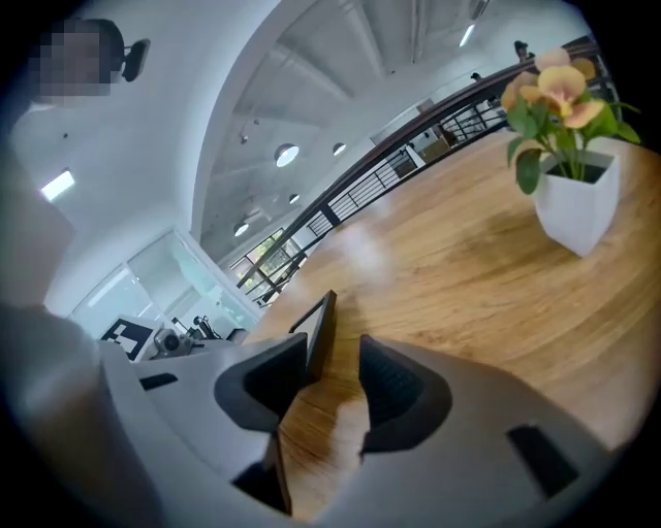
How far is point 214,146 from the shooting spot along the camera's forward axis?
1104 mm

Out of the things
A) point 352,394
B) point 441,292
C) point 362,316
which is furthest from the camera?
point 362,316

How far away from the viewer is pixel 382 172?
5.213 meters

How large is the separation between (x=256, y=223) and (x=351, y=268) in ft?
17.769

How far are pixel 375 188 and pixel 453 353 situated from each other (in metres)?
6.190

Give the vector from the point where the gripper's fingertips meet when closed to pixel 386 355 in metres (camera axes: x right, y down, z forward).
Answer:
(0.036, -0.001, -0.033)

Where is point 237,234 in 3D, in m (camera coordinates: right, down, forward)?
(-2.989, -0.773, 4.417)

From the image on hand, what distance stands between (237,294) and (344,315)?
8.239 feet

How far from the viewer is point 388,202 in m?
0.559

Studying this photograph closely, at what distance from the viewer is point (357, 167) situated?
79.2cm

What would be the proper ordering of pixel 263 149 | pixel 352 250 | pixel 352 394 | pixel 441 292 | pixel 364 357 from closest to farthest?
pixel 364 357
pixel 352 394
pixel 441 292
pixel 352 250
pixel 263 149

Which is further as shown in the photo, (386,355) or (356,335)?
(356,335)

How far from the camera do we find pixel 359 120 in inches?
162.45

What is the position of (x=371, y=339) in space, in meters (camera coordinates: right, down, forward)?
(0.026, 0.054, 0.095)

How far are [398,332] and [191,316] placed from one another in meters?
4.613

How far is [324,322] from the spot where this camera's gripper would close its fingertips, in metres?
0.089

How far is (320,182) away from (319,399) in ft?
21.856

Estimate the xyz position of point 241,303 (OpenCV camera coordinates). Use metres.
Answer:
(-1.437, 0.705, 2.204)

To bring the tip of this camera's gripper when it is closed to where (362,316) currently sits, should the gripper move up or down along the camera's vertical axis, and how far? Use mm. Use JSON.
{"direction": "down", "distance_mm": 22}

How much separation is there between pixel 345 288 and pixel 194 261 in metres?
2.793

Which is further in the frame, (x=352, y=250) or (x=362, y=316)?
(x=352, y=250)

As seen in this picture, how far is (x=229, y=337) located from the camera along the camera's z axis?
3347 millimetres

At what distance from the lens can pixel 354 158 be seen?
5247mm

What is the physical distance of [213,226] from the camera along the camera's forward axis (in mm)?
3995

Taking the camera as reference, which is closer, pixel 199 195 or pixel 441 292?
pixel 441 292

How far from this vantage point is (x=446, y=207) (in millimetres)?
249

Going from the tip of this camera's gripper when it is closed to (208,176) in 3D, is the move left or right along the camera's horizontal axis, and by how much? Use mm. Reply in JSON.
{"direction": "left", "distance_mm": 1421}
